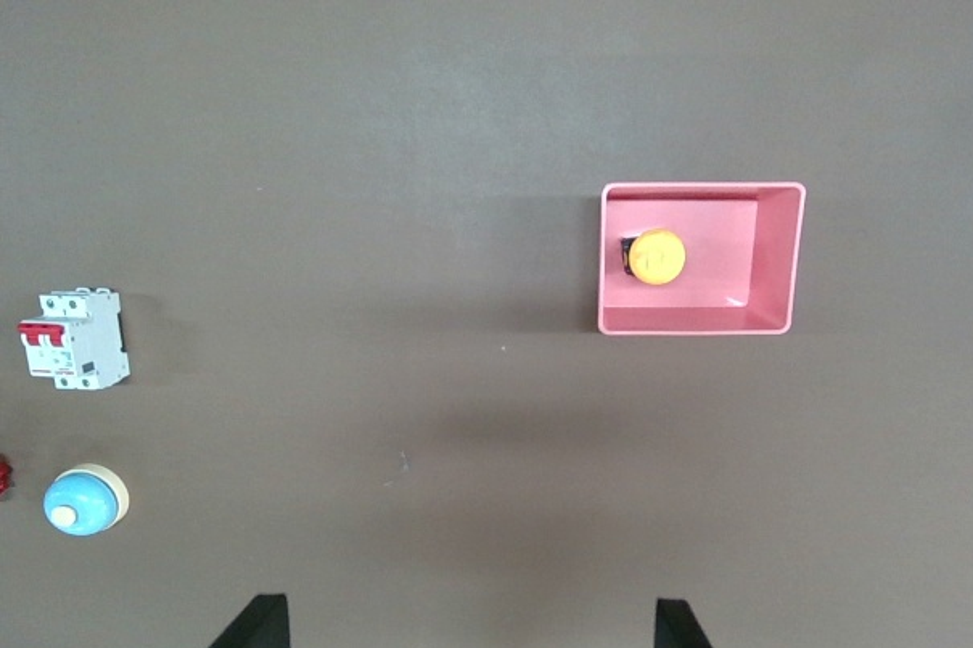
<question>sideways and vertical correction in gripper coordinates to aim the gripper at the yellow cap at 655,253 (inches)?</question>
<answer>The sideways and vertical offset from the gripper's axis to the yellow cap at 655,253 is 4.3 inches to the right and 4.8 inches up.</answer>
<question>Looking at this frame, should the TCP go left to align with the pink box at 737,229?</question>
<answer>nope</answer>
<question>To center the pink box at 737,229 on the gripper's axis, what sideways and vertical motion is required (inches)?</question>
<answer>To center the pink box at 737,229 on the tool axis, the gripper moves 7.7 inches to the right and 5.9 inches up.</answer>
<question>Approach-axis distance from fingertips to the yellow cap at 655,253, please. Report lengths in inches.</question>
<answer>The forward distance from the fingertips along the tool axis to the yellow cap at 655,253 is 11.3 inches.</answer>
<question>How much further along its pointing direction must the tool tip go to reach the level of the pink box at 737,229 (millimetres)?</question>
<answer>Counting only the direction the gripper points, the pink box at 737,229 is ahead of the jaw tips by 366 millimetres.</answer>
